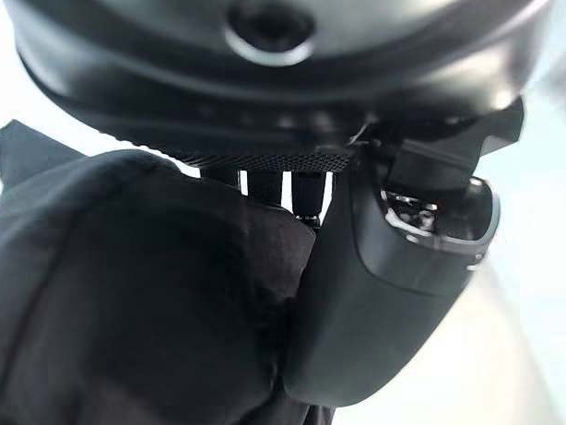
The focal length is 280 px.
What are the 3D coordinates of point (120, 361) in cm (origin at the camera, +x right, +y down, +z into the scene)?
(-4.0, 3.7, 7.0)

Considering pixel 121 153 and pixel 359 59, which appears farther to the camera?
pixel 121 153

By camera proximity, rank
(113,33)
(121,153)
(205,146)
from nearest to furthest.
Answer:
(113,33), (205,146), (121,153)

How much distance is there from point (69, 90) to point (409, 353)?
9.2 cm

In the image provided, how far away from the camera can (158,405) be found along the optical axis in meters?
0.070

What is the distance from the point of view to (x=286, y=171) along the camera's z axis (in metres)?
0.103

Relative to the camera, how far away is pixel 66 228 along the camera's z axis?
80 millimetres

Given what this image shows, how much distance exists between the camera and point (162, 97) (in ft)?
0.179

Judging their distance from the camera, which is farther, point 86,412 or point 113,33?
point 86,412

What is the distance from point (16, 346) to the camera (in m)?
0.075

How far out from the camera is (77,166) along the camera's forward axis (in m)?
0.093

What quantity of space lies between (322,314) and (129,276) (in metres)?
0.052

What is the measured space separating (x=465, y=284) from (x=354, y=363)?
0.034 metres

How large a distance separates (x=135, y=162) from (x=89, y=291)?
4.4cm

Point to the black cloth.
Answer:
(137, 305)

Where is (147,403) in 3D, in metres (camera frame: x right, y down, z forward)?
(-0.034, 0.048, 0.069)

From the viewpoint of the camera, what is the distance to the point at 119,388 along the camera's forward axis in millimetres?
69

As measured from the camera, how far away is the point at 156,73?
5.0cm
